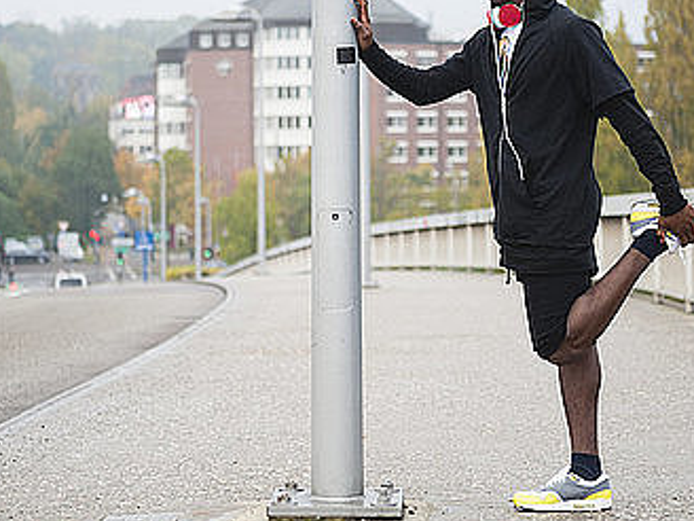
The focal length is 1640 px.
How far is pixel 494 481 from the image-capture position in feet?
20.2

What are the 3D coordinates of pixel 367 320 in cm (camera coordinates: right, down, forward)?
(20, 60, 1631)

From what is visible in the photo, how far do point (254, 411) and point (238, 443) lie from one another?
1247 millimetres

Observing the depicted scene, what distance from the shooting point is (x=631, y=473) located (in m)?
6.29

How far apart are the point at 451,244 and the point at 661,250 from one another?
91.3 feet

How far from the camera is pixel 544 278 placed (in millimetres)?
5373

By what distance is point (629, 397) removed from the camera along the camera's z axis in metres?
8.92

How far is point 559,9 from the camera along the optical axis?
5.41 m

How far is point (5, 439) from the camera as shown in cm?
765

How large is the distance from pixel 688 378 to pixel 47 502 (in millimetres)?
4959

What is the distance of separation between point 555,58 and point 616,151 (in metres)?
34.1

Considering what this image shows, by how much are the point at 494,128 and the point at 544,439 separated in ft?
7.41

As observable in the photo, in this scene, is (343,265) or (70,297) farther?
(70,297)

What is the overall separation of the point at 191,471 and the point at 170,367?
15.6ft

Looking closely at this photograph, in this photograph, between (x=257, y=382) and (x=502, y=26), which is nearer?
(x=502, y=26)

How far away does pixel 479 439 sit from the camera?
738 centimetres

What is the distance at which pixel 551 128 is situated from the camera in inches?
209

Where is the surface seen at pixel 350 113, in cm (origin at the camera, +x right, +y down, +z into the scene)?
(1, -50, 561)

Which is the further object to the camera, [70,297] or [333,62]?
[70,297]

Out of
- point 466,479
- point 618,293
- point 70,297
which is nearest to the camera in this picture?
point 618,293

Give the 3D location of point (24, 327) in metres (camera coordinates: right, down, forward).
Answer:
(-3.42, 0.71, 17.36)

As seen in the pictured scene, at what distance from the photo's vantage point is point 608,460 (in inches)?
261

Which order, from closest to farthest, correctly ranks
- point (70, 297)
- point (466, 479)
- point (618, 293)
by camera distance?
point (618, 293) → point (466, 479) → point (70, 297)
